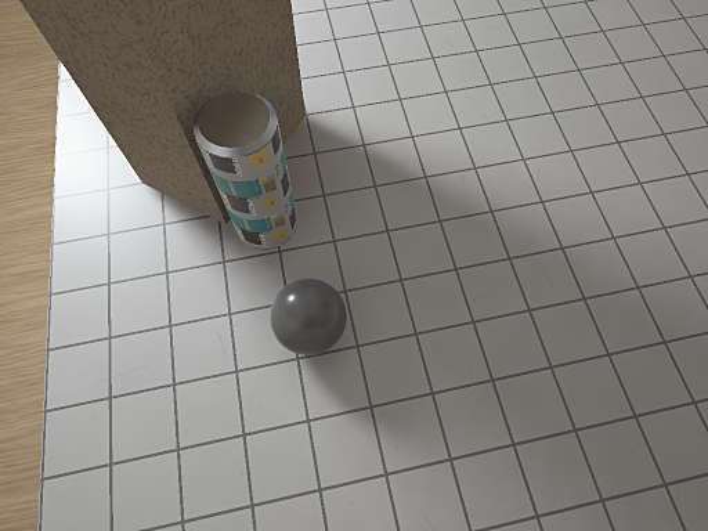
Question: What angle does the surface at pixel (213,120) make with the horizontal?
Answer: Approx. 0°

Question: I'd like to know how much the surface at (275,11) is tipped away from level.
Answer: Approx. 90°

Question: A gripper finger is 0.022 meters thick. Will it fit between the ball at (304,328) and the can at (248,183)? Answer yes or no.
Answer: Yes

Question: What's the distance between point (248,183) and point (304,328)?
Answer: Approx. 0.105 meters

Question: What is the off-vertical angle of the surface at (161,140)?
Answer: Approx. 0°

